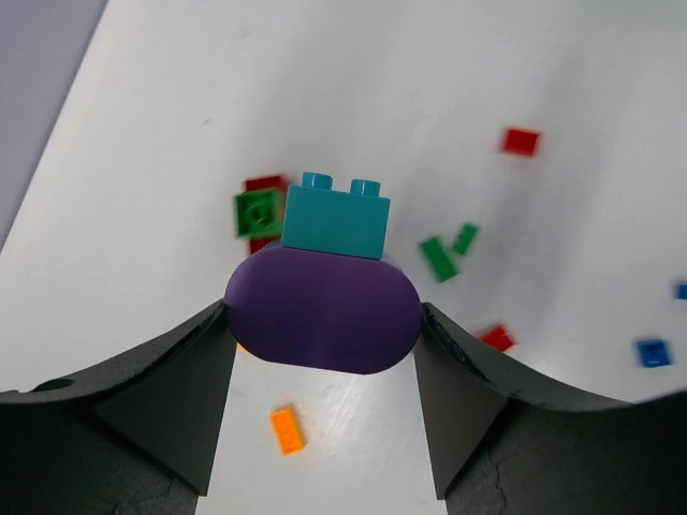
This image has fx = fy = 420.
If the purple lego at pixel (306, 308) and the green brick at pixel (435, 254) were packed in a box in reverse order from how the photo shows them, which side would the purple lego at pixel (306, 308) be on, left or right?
right

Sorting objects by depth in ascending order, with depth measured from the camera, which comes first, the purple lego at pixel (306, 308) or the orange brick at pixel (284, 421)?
the purple lego

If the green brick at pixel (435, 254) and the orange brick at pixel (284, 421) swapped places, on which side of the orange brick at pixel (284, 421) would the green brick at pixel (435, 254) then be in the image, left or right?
left

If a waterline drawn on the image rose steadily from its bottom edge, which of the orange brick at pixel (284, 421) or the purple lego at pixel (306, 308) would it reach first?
the orange brick

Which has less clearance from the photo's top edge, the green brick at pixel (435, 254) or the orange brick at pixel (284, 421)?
the green brick

